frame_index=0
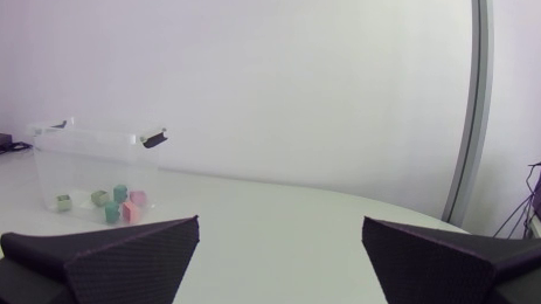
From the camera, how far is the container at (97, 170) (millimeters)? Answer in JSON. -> {"estimate_mm": 394}
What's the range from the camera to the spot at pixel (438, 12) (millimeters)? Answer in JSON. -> {"estimate_mm": 704}
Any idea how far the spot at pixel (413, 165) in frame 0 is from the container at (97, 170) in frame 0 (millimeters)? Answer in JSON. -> {"estimate_mm": 891}
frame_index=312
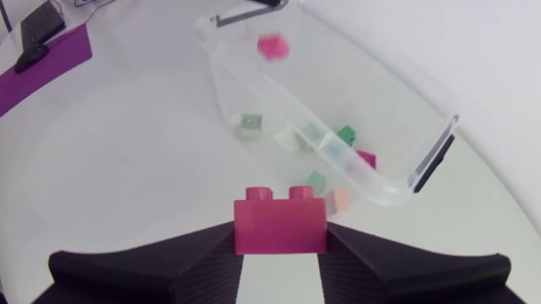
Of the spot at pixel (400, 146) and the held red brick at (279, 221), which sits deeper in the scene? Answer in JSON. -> {"estimate": "spot at pixel (400, 146)"}
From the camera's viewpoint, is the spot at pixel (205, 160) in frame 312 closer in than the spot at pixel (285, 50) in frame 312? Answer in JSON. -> {"estimate": false}
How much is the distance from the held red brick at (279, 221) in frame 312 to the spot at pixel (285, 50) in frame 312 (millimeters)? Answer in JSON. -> {"estimate_mm": 281}
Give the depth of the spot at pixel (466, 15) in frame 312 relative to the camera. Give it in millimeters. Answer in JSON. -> {"estimate_mm": 343}
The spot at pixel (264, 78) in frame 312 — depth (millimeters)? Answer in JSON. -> {"estimate_mm": 219}
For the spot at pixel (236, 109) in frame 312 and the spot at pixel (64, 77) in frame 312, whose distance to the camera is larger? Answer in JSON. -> {"estimate": "spot at pixel (64, 77) in frame 312"}
